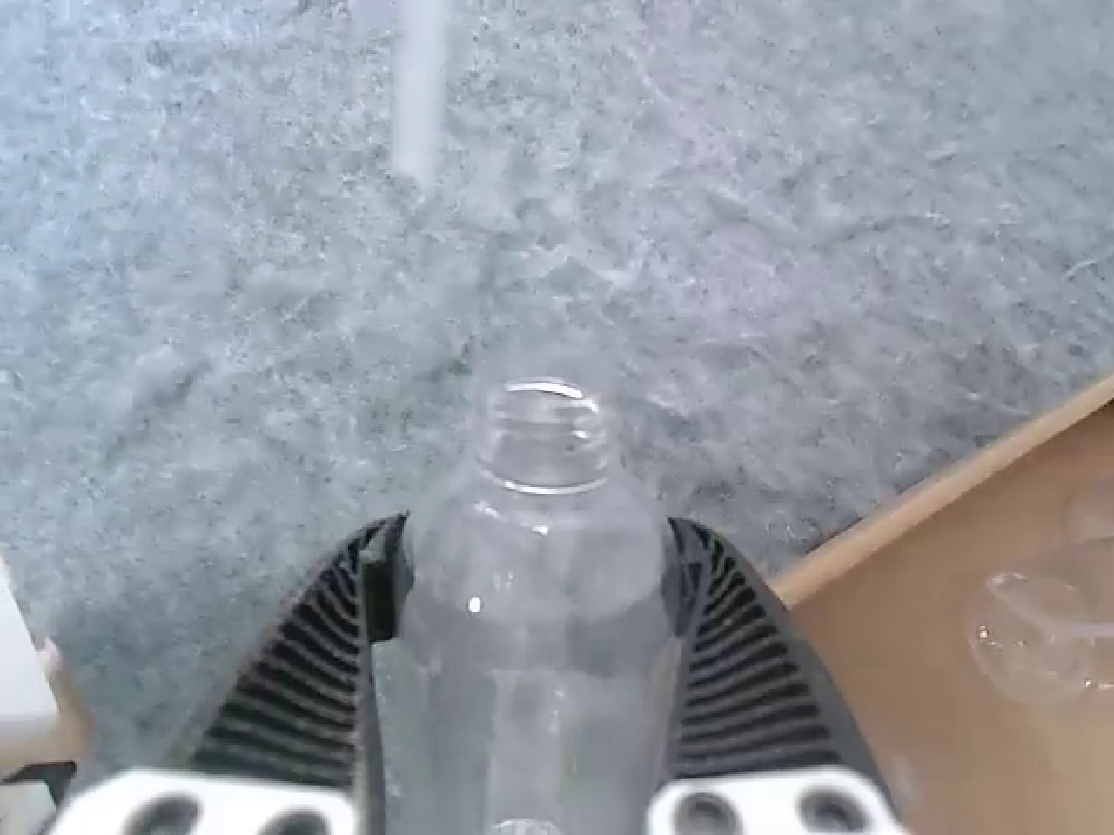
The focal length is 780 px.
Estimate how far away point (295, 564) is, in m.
0.215
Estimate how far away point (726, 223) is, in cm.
26.3
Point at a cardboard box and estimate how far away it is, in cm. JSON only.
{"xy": [905, 684], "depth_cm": 22.2}
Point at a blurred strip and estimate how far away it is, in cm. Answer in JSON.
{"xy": [420, 89], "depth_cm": 27.0}
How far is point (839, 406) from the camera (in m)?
0.243
